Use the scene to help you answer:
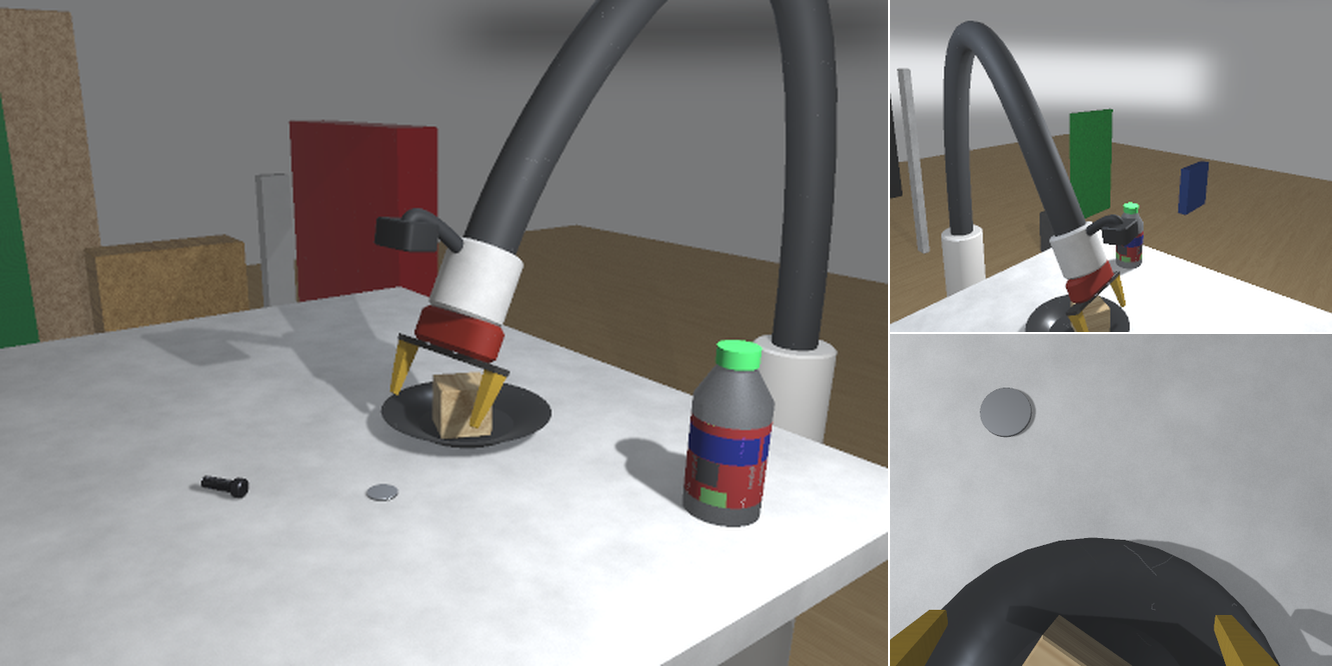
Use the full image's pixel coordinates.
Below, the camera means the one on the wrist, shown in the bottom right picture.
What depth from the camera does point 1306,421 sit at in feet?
0.608

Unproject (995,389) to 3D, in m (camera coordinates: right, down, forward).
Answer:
(-0.056, -0.054, 0.185)

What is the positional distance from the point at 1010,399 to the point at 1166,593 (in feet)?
0.378

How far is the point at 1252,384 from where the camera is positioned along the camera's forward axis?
7.40 inches

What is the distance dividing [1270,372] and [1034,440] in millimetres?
122

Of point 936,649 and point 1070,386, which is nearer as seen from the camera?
point 936,649

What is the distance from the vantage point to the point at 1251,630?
0.152 meters

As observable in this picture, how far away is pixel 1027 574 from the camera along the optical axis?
157 mm

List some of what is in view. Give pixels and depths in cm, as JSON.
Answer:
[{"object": "coin", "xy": [1006, 412], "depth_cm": 18.2}]

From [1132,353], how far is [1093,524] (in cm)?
8.8

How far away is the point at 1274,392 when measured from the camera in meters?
0.187

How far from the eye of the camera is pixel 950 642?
153mm

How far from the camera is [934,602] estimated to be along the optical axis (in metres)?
0.169

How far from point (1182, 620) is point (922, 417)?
0.153 meters

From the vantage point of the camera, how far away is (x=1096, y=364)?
0.188 m

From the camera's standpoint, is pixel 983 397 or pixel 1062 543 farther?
pixel 983 397

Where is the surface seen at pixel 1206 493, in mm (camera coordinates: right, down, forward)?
(45, -3, 179)
